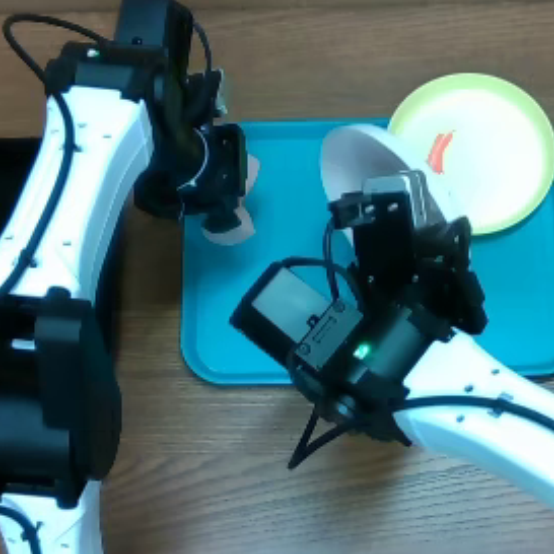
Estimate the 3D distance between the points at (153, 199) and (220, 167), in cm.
6.7
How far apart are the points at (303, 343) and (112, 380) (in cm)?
12.4
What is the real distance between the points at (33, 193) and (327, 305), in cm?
19.7
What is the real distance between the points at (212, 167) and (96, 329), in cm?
30.8
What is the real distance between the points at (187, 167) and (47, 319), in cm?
29.5
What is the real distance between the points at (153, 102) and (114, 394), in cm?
21.0
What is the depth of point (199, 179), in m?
0.787
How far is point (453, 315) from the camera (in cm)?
68.2
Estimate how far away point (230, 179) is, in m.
0.798
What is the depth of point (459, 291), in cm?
66.2
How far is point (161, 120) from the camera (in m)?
0.666
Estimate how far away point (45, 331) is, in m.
0.499
